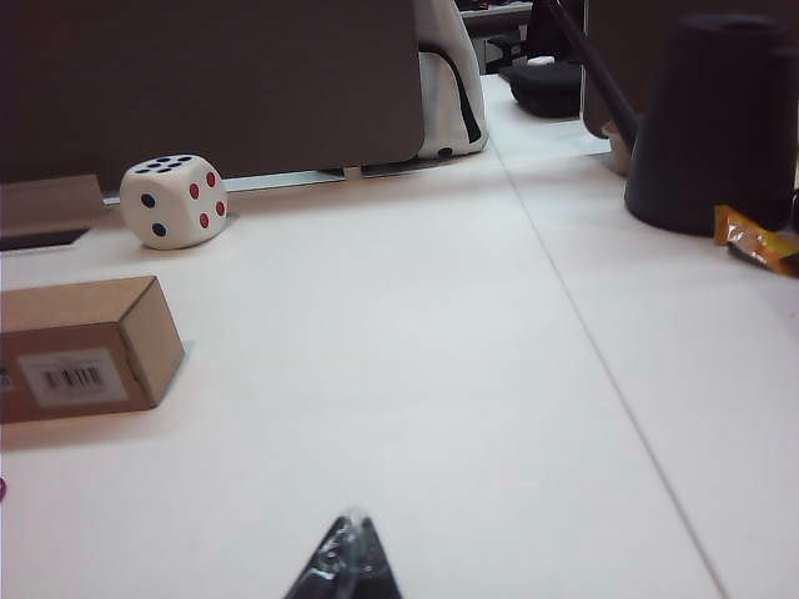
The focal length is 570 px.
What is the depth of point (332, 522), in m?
0.280
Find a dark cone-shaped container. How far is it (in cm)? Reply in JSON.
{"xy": [717, 136], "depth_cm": 47.0}
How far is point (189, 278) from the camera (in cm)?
54.4
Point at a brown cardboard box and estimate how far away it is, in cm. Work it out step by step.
Position in the image: (88, 348)
Opposite edges: (82, 283), (94, 413)
Size in the image = √((94 - 82)² + (413 - 283)²) = 131 px
Actual size ≈ 8.9 cm
Distance = focal length × actual size / size in the image = 570 × 8.9 / 131 = 38.7 cm
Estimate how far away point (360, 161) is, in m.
0.743
